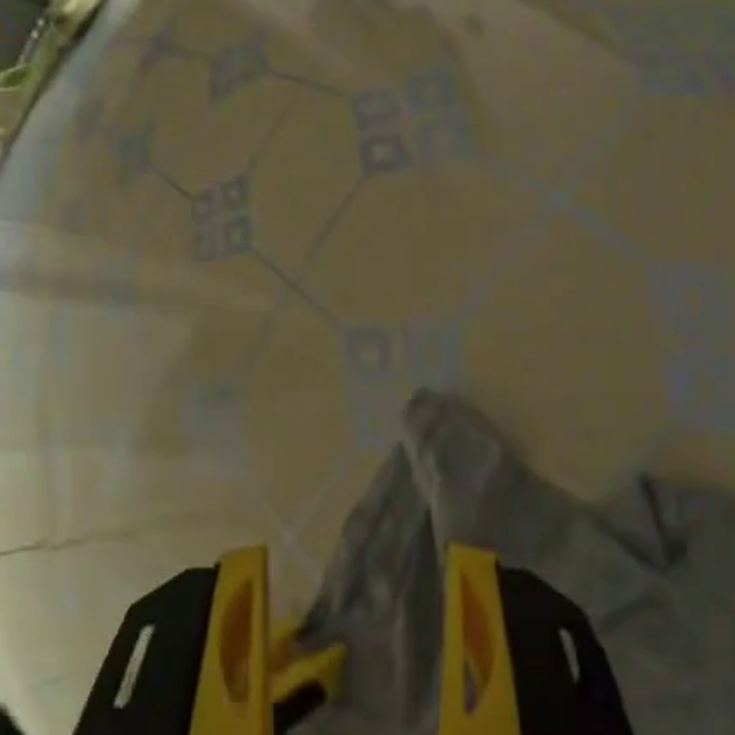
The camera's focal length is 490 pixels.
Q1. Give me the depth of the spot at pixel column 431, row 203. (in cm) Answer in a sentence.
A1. The camera sees the spot at pixel column 431, row 203 at a depth of 25.3 cm.

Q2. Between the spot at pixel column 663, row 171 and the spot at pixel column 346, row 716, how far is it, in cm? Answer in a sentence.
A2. The spot at pixel column 346, row 716 and the spot at pixel column 663, row 171 are 31.9 cm apart.

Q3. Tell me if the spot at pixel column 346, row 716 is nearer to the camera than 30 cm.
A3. Yes

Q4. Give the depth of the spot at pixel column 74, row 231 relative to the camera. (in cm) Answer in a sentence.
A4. The distance between the lens and the spot at pixel column 74, row 231 is 56.3 cm.

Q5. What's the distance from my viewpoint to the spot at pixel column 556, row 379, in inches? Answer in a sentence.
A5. From the viewpoint of this photo, the spot at pixel column 556, row 379 is 7.9 in away.

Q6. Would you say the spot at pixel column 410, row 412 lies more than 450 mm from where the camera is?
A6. No

